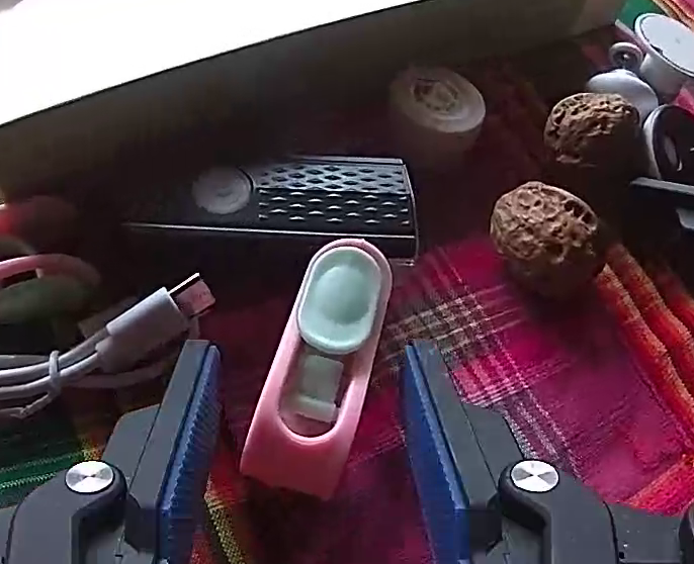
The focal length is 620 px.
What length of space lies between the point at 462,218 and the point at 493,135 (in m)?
0.036

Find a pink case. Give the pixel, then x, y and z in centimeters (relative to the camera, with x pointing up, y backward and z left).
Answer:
[319,374], at (-1.7, -11.1, 0.5)

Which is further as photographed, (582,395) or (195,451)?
(582,395)

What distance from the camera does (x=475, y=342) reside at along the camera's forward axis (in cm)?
14.5

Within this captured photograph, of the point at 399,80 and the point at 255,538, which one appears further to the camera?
the point at 399,80

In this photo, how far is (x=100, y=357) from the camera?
119mm

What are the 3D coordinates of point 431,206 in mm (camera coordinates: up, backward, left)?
(20, -165, -23)

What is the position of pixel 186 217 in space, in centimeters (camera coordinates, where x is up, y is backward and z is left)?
(1.3, -12.6, 3.3)

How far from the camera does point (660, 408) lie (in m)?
0.141

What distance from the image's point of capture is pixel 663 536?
0.074 m

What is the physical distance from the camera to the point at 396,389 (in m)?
0.135

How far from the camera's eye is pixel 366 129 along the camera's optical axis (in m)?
0.172

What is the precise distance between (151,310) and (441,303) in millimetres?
68

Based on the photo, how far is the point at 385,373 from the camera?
13.7 centimetres

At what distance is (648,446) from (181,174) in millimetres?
127

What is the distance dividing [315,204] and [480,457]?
0.218 feet

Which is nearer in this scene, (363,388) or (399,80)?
(363,388)

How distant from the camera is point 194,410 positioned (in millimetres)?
99
